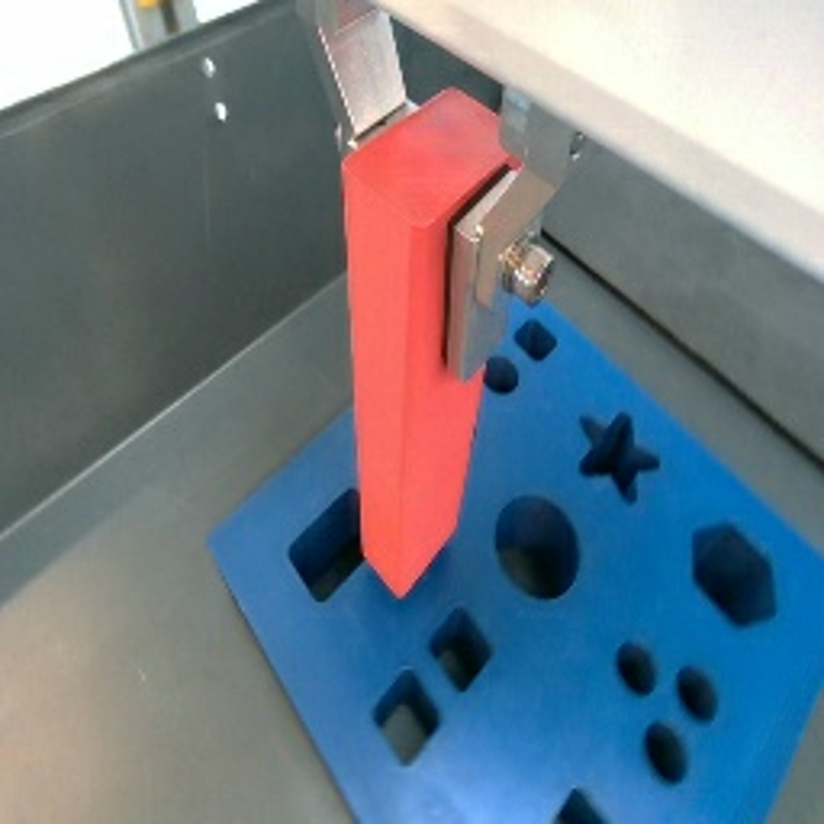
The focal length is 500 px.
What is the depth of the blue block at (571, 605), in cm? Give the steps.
Actual size ≈ 23.5 cm
Edge pixels: (323, 757), (749, 497)
Size in the image = √((749 - 323)² + (757 - 497)²) = 499 px
Distance = focal length · actual size / size in the image = 500 · 23.5 / 499 = 23.5 cm
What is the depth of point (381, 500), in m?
0.18
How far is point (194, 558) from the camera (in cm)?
29.1
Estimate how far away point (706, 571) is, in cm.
27.5
